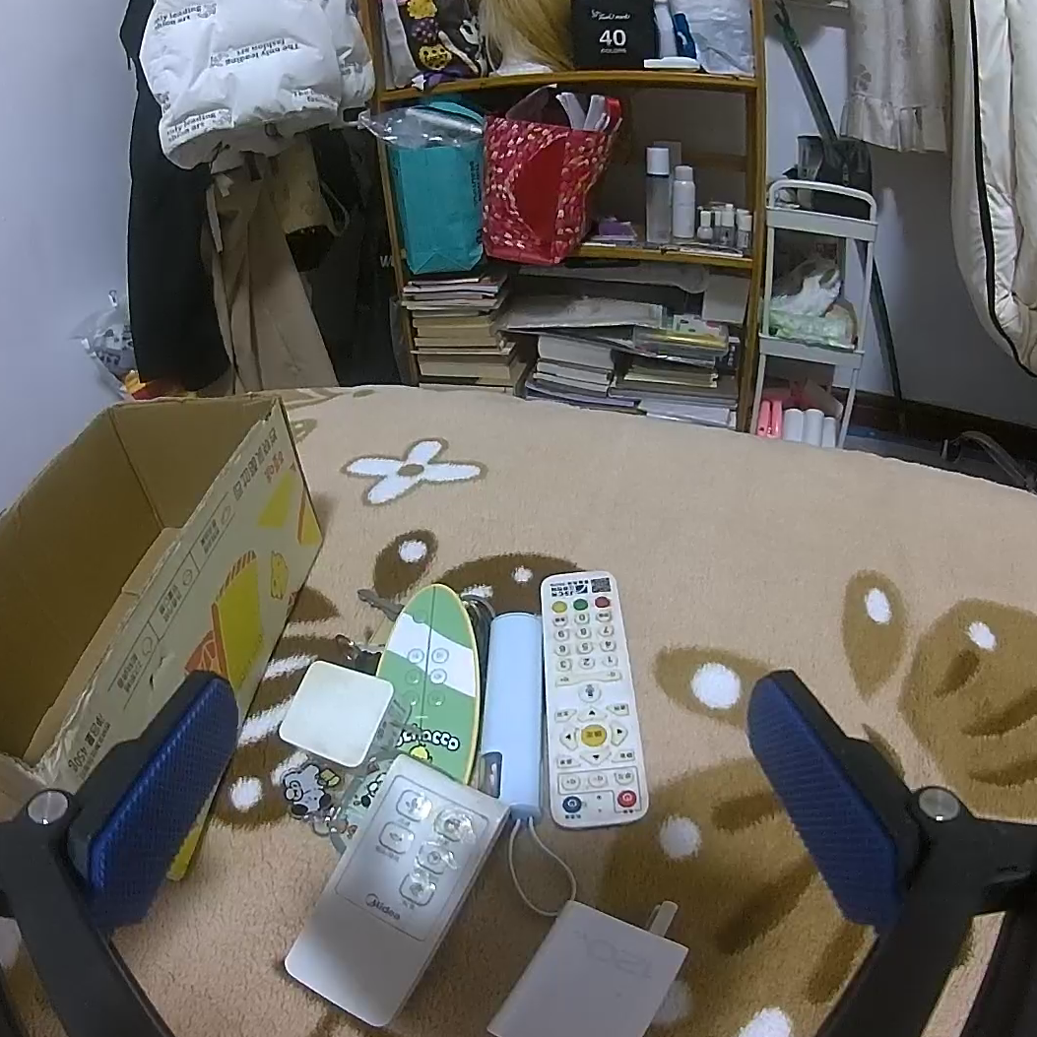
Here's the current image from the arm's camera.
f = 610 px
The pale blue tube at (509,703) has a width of 3 cm.
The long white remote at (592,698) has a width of 4 cm.
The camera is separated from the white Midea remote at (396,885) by 19 cm.
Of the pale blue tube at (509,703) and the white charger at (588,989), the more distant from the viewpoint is the pale blue tube.
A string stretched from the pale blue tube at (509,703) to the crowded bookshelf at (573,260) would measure 93 cm.
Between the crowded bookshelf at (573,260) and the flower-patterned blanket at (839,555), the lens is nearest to the flower-patterned blanket.
